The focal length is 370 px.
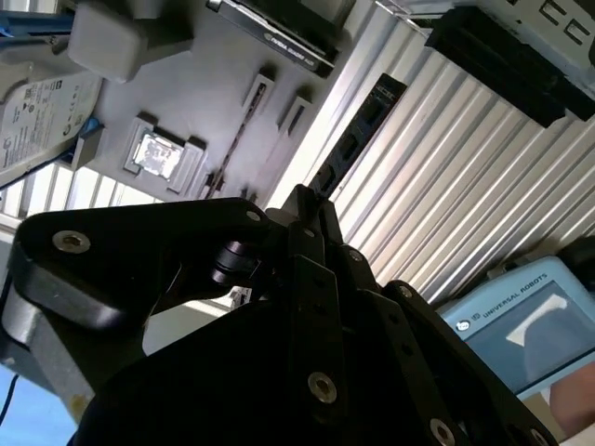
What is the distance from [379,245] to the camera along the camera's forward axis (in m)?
0.409

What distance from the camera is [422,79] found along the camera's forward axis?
0.323 m

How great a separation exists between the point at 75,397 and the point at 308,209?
0.310 ft

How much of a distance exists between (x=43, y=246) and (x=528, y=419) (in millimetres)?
108

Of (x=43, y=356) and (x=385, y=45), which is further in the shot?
(x=385, y=45)

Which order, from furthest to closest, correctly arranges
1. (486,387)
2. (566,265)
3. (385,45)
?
1. (566,265)
2. (385,45)
3. (486,387)

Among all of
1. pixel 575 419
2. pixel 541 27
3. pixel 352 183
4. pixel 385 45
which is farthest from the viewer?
pixel 575 419

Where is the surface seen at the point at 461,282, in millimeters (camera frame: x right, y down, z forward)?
(197, 71, 438)

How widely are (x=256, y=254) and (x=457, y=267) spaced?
0.381 meters

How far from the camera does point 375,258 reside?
1.370 ft

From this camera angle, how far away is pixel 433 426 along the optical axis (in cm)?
6.3

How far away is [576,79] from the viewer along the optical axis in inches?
6.73

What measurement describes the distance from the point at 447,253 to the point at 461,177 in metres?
0.093

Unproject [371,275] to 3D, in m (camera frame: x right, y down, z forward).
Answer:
(0.024, 0.017, 0.117)

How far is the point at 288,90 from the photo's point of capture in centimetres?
31.7

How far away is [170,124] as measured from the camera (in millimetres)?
327

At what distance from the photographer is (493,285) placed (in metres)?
0.398

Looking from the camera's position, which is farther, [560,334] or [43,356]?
[560,334]

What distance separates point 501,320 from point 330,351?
42.7 centimetres

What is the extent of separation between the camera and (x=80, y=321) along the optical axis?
67 millimetres

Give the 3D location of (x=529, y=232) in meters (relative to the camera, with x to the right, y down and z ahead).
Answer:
(0.260, 0.012, 0.408)

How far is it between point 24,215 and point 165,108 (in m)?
0.199

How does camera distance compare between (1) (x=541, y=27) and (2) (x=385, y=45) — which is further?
(2) (x=385, y=45)
